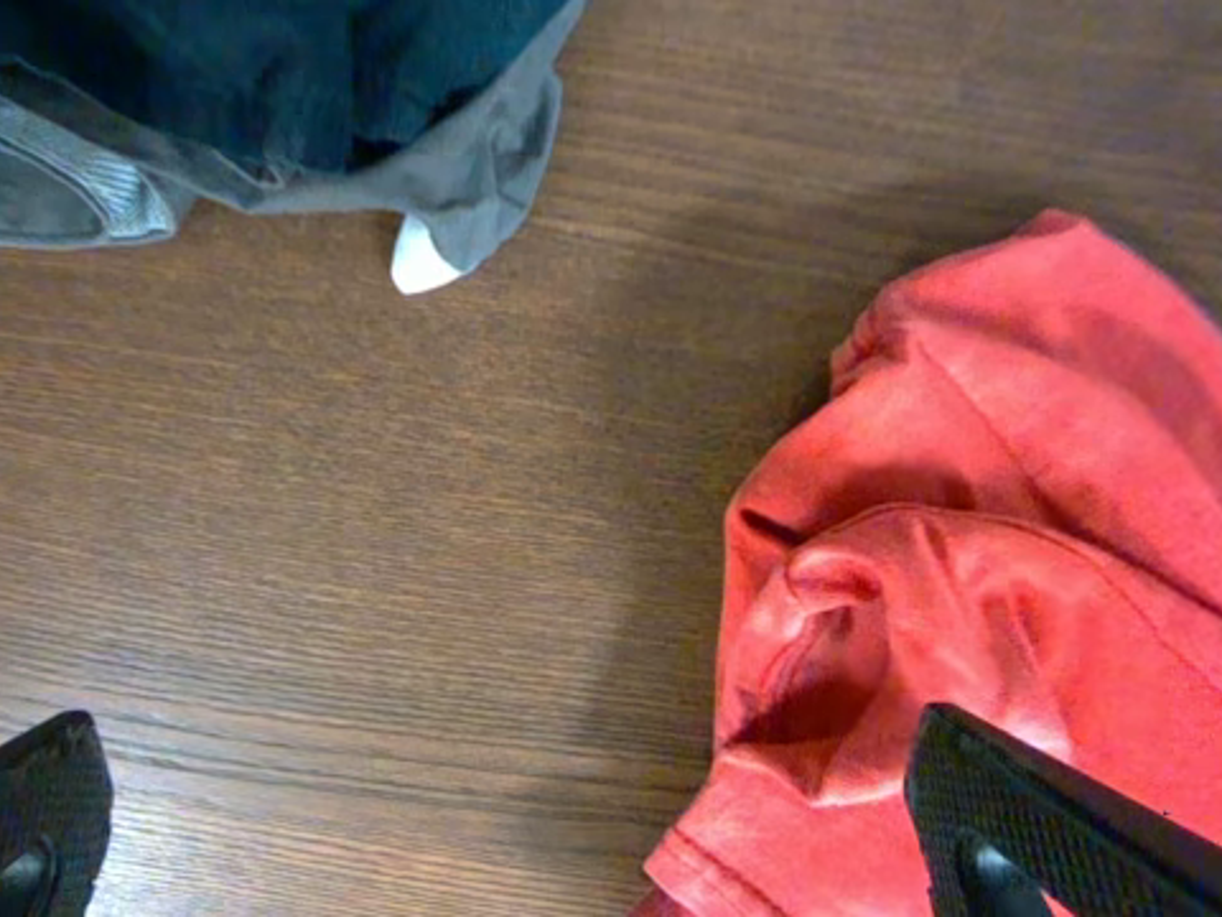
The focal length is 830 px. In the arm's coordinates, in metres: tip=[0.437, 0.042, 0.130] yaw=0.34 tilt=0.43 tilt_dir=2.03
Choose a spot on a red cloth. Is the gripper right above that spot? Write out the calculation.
Red cloth: pixel (1029, 526)
Spot straight below the gripper: (536, 567)
Offset right in the picture ~ 0.110 m
Offset up in the picture ~ 0.017 m
Picture right, in the arm's axes = (cos(yaw), sin(yaw)) = (cos(0.34), sin(0.34)) = (0.943, 0.333)
Picture up, in the arm's axes = (-sin(yaw), cos(yaw)) = (-0.333, 0.943)
Move = offset right * picture right + offset up * picture up = 0.110 * (0.943, 0.333) + 0.017 * (-0.333, 0.943) = (0.098, 0.053) m
New position = tip + move = (0.437, 0.042) + (0.098, 0.053) = (0.535, 0.095) m
Length of the move = sqrt(0.098**2 + 0.053**2) = 0.111 m
Lined up (within 0.02 m)? 0.111 >= 0.02, so no
